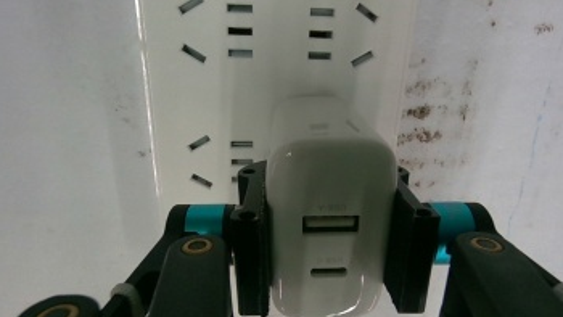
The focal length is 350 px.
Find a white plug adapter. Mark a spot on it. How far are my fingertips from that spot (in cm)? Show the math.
Where the fingertips would meet: at (313, 211), depth ≈ 11.2 cm
White plug adapter: at (332, 171), depth ≈ 8.2 cm
Forward = object depth - fingertip depth = 8.2 - 11.2 = -3.0 cm
Right of the fingertips ≈ 0.2 cm
Down from the fingertips ≈ -1.1 cm
Total distance = sqrt(forward^2 + right^2 + down^2) = sqrt((-3.0)^2 + 0.2^2 + (-1.1)^2) = 3.2 cm
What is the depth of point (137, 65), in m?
0.133
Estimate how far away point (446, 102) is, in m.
0.154
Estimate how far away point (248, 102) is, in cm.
11.6
